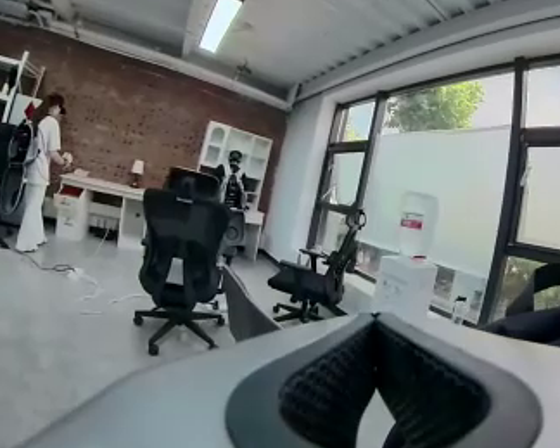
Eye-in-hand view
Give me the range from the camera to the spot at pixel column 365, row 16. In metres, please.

1.98 metres

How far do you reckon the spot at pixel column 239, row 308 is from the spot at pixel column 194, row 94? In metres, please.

3.93 metres

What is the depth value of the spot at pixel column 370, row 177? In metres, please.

2.96 metres

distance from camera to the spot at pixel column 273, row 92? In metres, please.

4.40 metres

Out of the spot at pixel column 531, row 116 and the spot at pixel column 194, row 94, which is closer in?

the spot at pixel column 531, row 116

